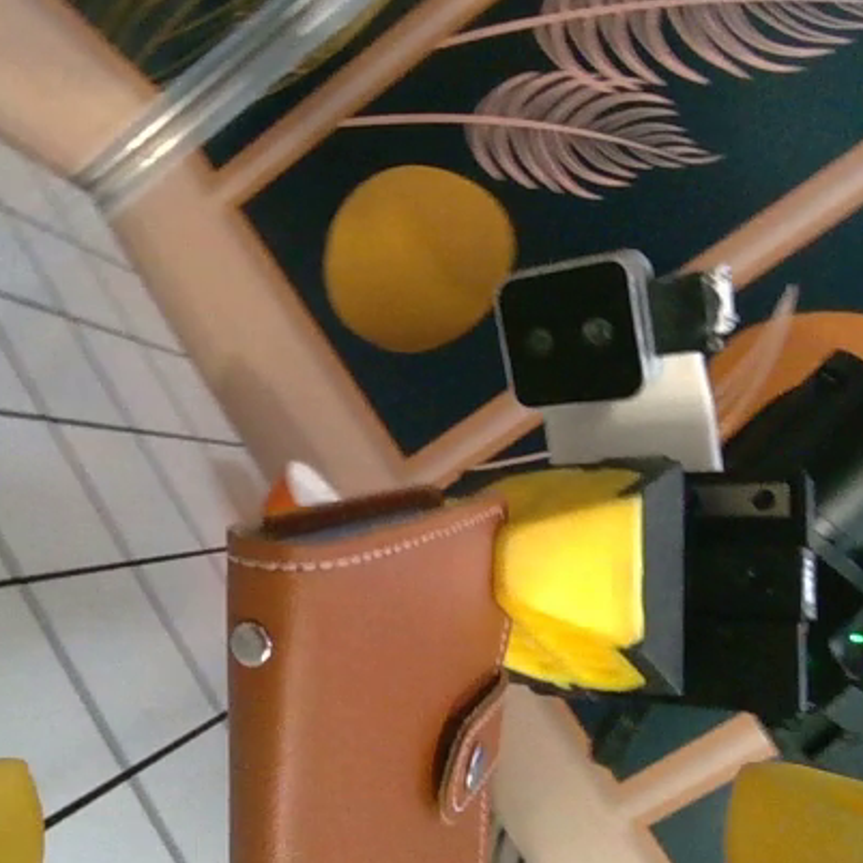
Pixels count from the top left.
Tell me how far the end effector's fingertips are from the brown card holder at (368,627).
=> ~49 millimeters
